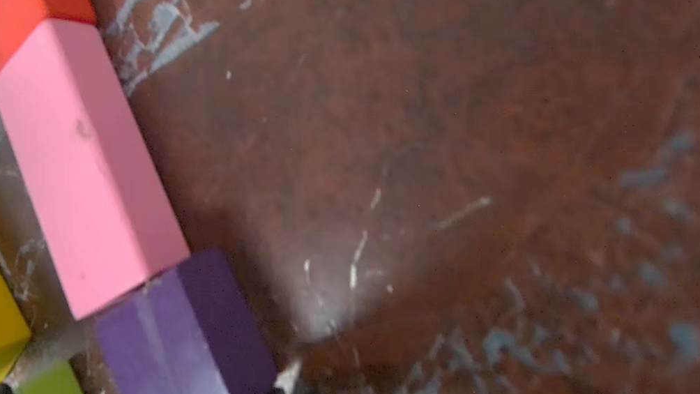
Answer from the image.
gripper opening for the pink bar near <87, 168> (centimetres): 3
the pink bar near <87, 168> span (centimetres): 6
